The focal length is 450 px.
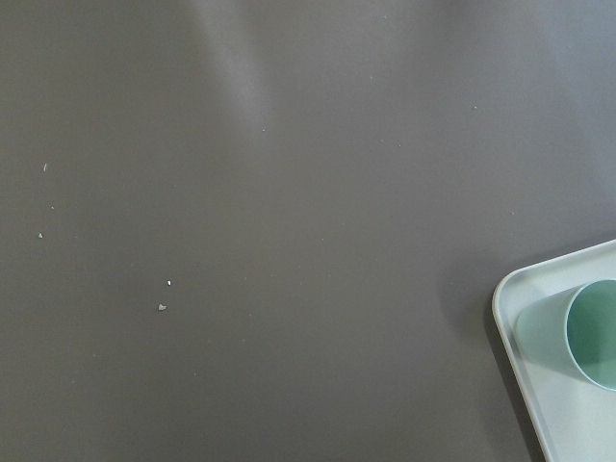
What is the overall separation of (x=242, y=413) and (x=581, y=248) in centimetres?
33.5

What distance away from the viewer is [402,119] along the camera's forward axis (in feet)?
1.388

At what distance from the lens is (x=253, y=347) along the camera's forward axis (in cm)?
36.8

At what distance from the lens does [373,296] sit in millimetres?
385

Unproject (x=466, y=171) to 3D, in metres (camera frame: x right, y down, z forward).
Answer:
(0.147, -0.058, 0.417)

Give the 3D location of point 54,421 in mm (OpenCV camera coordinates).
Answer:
(-196, 145, 345)

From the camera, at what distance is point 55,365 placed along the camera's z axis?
353mm

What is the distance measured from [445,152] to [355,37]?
0.471 feet

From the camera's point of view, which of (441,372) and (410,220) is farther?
(410,220)

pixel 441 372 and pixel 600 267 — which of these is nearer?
pixel 441 372

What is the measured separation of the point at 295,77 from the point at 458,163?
6.83 inches

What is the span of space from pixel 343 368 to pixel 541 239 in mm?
216

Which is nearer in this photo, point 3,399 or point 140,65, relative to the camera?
point 3,399

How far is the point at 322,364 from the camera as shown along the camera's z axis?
37.0cm

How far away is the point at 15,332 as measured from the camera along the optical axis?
1.167ft

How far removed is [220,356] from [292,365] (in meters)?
0.058

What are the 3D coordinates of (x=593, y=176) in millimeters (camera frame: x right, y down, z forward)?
(272, -55, 427)

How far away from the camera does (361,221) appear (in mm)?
398

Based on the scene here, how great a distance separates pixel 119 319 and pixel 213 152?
0.531 feet

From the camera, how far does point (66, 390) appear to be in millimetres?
350

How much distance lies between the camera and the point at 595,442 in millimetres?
373
